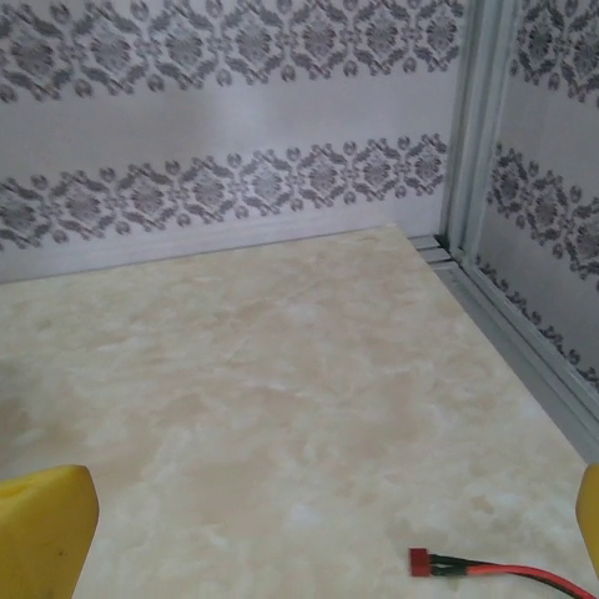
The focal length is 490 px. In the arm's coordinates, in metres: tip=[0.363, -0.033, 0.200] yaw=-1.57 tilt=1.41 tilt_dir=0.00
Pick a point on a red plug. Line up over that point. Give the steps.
Red plug: pixel (423, 564)
Where the gripper would land: below the picture
Error right in the picture ≈ 0.043 m
Error up in the picture ≈ 0.078 m
Picture right, in the arm's axes = (cos(yaw), sin(yaw)) = (cos(-1.57), sin(-1.57)) = (0.001, -1.000)
Picture up, in the arm's axes = (-sin(yaw), cos(yaw)) = (1.000, 0.001)
Move = error right × picture right + error up × picture up = 0.043 × (0.001, -1.000) + 0.078 × (1.000, 0.001) = (0.078, -0.043) m
Target = tip + move = (0.363, -0.033) + (0.078, -0.043) = (0.441, -0.076) m
Distance to move = √(0.078² + (-0.043)²) = 0.089 m
Already lined up (within 0.02 m)? 0.089 ≥ 0.02, so no
